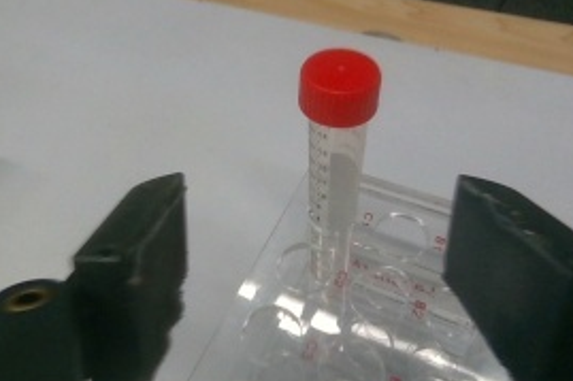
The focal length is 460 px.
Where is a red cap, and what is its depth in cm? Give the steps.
Pixel: (339, 73)
Edge pixels: (301, 88), (378, 88)
Span in the image = 378 − 301 = 77 px
True span ≈ 1.9 cm
Depth = focal length × true span ÷ span in the image = 460 × 1.9 ÷ 77 = 11.4 cm
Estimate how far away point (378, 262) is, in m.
0.210
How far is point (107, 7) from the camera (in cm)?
39.8
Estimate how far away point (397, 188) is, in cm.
24.6
